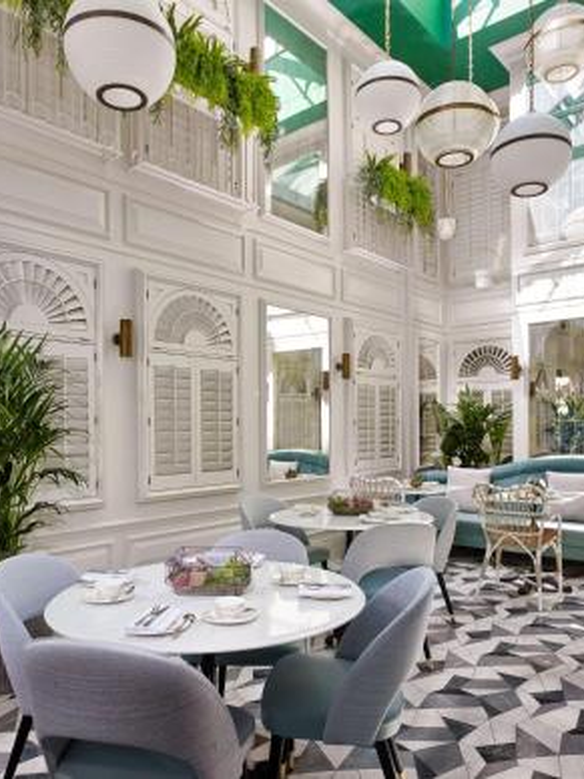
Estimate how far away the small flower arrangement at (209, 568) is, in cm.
237.3
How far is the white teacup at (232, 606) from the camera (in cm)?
205.5
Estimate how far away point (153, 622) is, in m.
1.93
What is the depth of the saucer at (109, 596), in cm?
225.3
